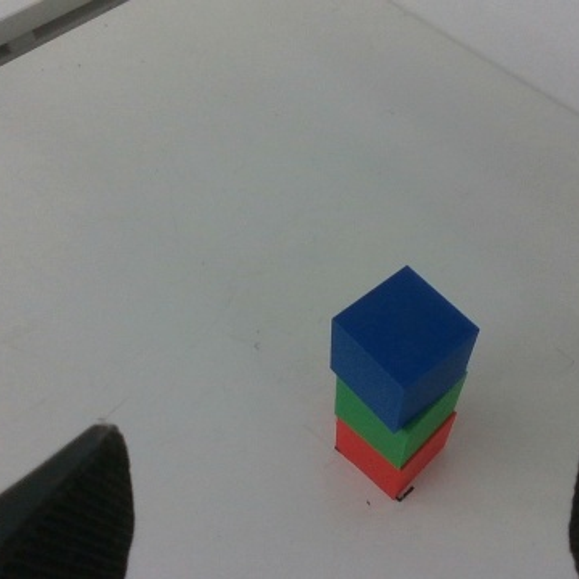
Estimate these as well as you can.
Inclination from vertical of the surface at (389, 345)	87 degrees
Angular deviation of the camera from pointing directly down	32 degrees
